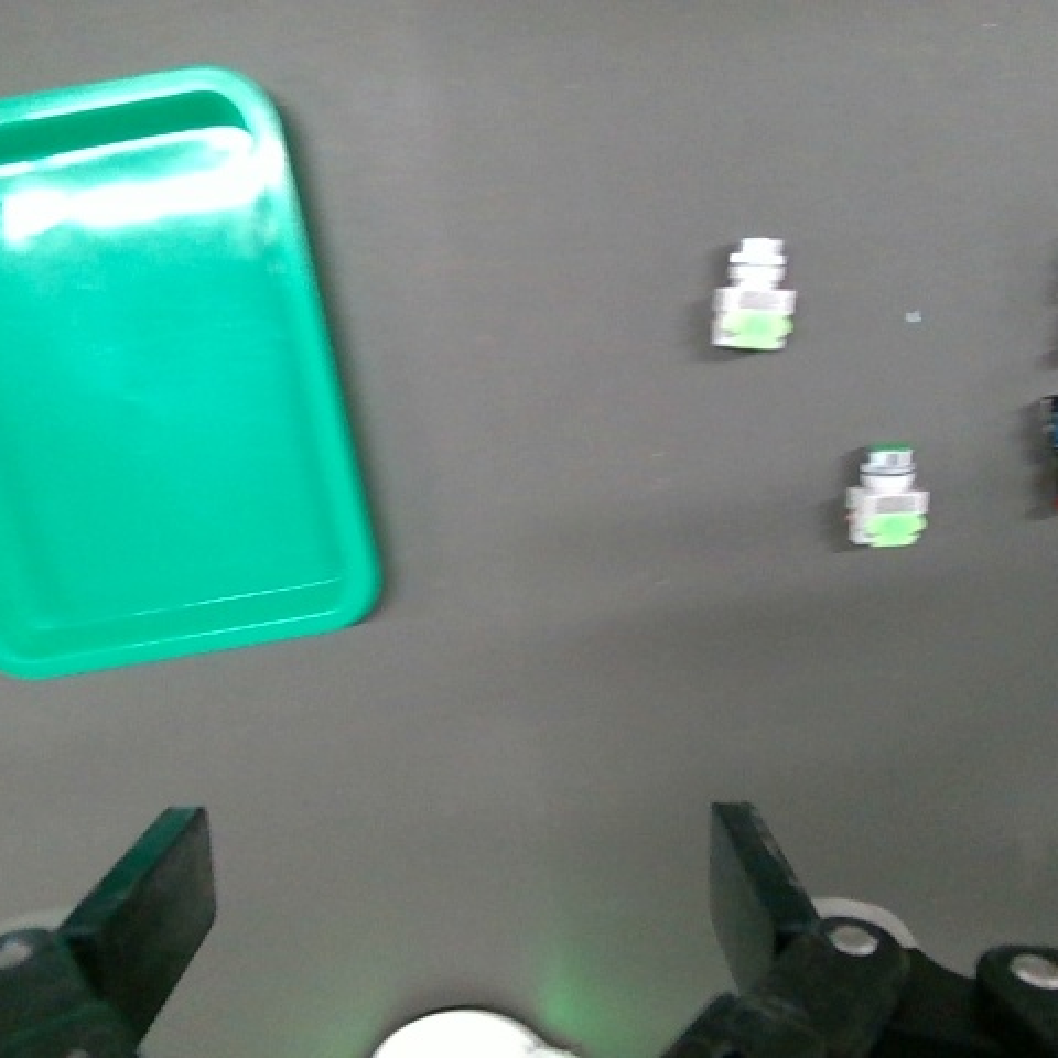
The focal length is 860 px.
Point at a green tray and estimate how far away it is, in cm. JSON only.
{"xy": [91, 364], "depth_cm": 52.2}
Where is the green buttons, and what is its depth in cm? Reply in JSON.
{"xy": [754, 298], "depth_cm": 49.8}
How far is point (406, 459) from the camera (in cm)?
54.5
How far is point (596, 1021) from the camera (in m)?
0.673
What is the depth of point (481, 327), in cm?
52.4
